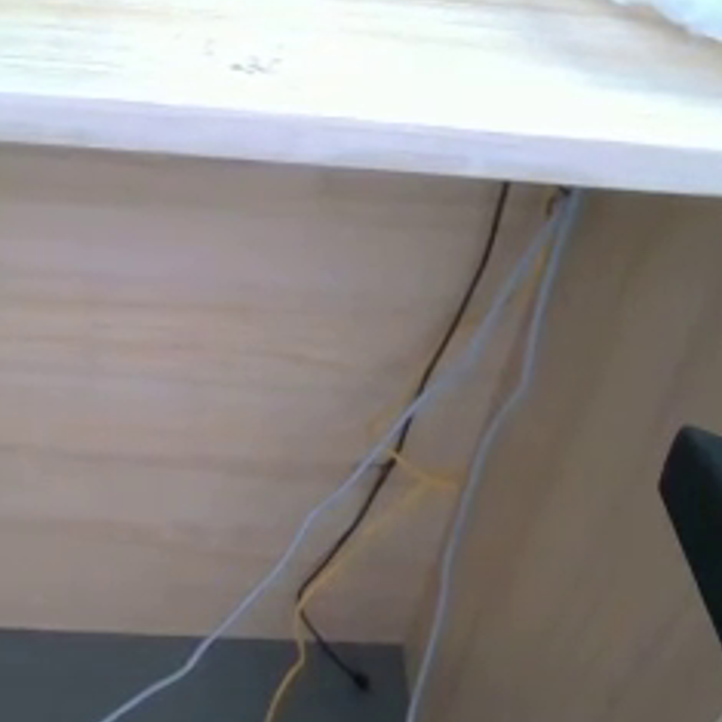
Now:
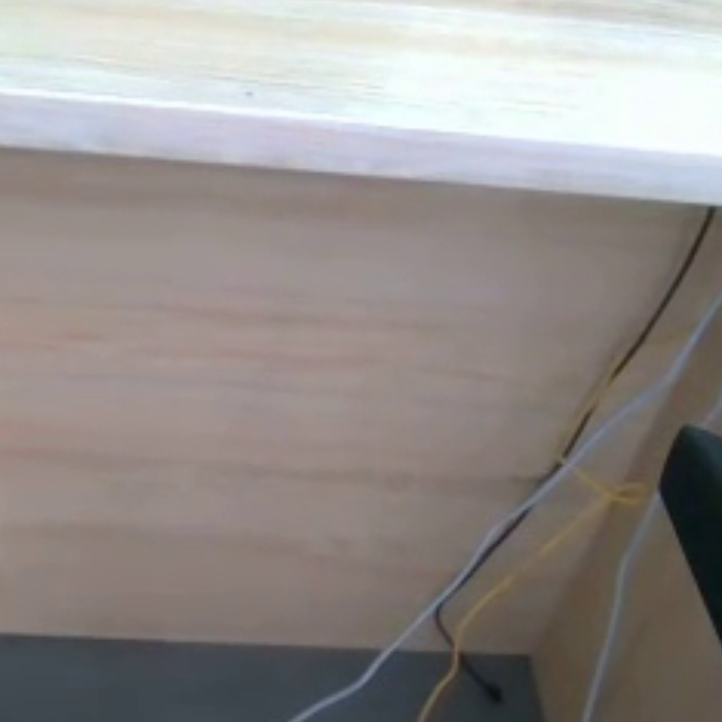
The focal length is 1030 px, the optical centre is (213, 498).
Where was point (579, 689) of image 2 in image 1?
[433, 678]
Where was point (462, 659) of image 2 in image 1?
[321, 646]
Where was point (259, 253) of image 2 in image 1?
[61, 235]
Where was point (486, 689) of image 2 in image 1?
[353, 677]
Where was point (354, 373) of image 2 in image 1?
[176, 356]
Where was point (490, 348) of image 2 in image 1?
[307, 331]
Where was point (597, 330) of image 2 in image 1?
[413, 312]
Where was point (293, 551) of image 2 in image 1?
[145, 537]
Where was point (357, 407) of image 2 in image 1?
[185, 391]
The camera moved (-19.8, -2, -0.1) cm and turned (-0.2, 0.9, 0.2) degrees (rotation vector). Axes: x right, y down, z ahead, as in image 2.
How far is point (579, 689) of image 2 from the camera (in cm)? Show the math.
Same point in image 1: (433, 678)
Lens distortion: small
Corrected for the turn = (433, 678) rotated by (0.2, -0.9, -0.2) degrees = (417, 673)
Parallax in x = 417 - 579 = -162 px
Pixels from centre = 417 - 213 = 204 px
Depth = (focal length * move right - pixels from centre * move ahead) / parallax = (1030 * (-19.8) - 204 * (-0.1)) / (-162) = (-20394 - (-20.4)) / (-162) = -20373.6 / (-162) = 125.8 cm
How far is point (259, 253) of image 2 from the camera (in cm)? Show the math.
Same point in image 1: (61, 235)
Lens distortion: small
Corrected for the turn = (61, 235) rotated by (0.2, -0.9, -0.2) degrees = (43, 231)
Parallax in x = 43 - 259 = -216 px
Pixels from centre = 43 - 213 = -170 px
Depth = (focal length * move right - pixels from centre * move ahead) / parallax = (1030 * (-19.8) - (-170) * (-0.1)) / (-216) = (-20394 - 17) / (-216) = -20411 / (-216) = 94.5 cm
